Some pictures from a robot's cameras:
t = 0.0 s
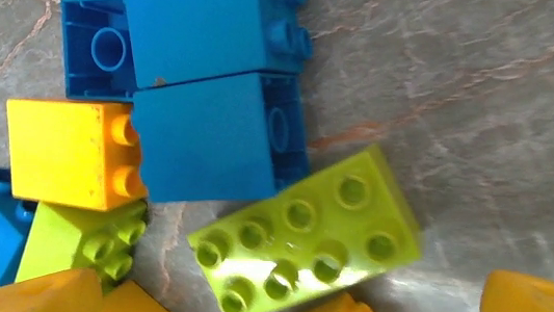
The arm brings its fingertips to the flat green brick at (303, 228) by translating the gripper 0.3 cm right, 0.2 cm up and 2.0 cm forward.
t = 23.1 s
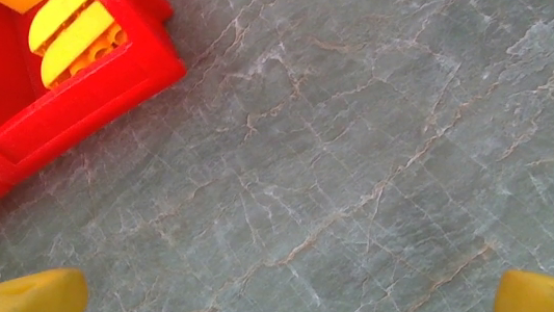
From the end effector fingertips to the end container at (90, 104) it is 15.7 cm.
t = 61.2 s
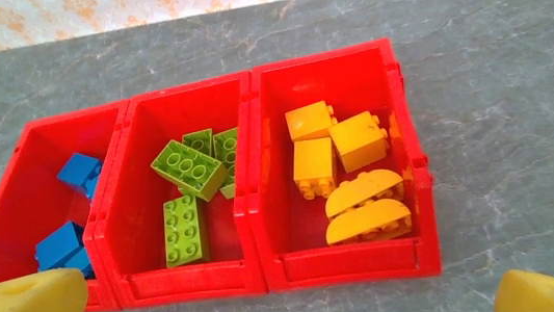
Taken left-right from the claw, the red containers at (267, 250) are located 1.7 cm left.
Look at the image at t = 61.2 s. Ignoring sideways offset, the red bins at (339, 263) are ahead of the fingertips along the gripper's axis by 14.2 cm.
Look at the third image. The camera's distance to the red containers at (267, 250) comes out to 27.9 cm.
